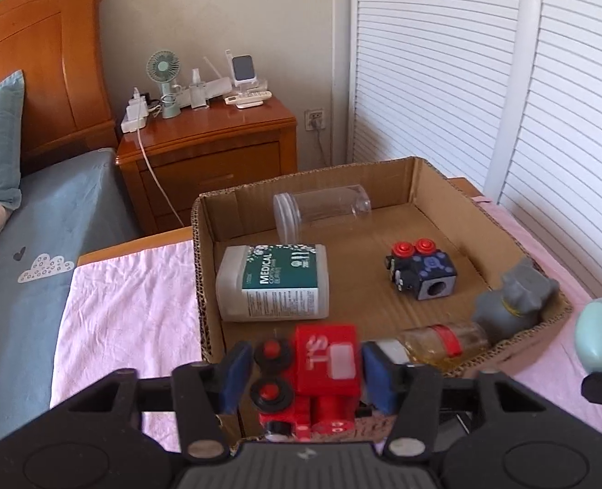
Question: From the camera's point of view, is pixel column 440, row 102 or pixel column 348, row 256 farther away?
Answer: pixel column 440, row 102

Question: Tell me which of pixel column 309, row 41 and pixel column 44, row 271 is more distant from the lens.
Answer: pixel column 309, row 41

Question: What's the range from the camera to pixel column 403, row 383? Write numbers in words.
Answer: nine centimetres

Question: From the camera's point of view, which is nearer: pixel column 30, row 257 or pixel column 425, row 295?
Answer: pixel column 425, row 295

